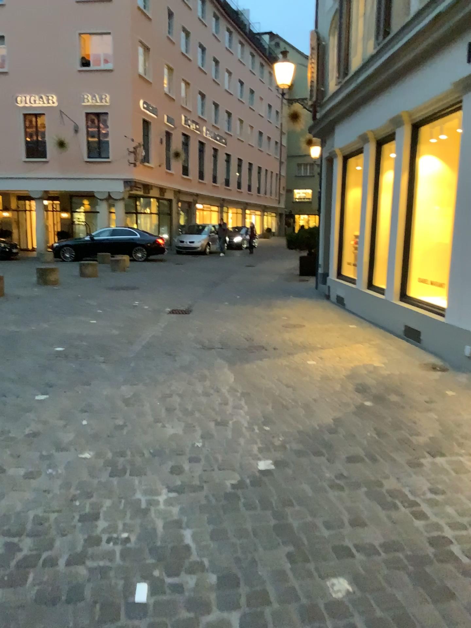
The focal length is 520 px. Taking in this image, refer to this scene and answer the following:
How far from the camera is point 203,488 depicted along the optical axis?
8.65ft

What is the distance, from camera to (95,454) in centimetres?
305

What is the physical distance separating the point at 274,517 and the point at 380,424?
137cm

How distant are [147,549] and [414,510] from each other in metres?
1.24

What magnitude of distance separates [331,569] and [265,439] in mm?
1268

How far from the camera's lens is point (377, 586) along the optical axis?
75.2 inches

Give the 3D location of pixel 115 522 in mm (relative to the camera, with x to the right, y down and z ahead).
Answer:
(-536, 969, 2332)

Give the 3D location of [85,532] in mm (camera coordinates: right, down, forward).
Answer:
(-647, 981, 2258)

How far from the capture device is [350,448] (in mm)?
3096

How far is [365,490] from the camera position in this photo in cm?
260

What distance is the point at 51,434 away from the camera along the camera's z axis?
10.9 feet

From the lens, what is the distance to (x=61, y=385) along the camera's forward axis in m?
4.32

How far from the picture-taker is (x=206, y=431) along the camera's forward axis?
3.37 meters

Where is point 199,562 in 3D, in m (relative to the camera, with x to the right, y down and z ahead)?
(-0.14, 1.01, 2.06)

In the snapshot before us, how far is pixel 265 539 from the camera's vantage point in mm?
2207
